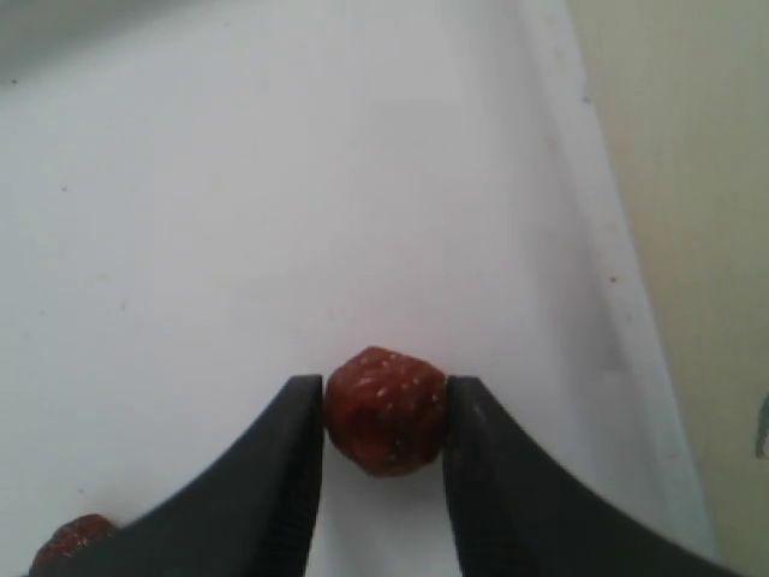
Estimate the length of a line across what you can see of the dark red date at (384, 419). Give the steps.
Actual size: about 2.5 cm
Opposite edges: (381, 476), (388, 349)
Apparent size = sqrt((388 - 381)^2 + (476 - 349)^2) = 127 px
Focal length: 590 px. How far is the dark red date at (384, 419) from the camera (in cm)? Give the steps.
Distance = focal length * actual size / apparent size = 590 * 2.5 / 127 = 11.6 cm
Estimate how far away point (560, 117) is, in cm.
11.3
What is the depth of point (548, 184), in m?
0.12
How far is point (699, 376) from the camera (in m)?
0.12
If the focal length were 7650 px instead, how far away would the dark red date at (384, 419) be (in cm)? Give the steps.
Distance = focal length * actual size / apparent size = 7650 * 2.5 / 127 = 150.6 cm
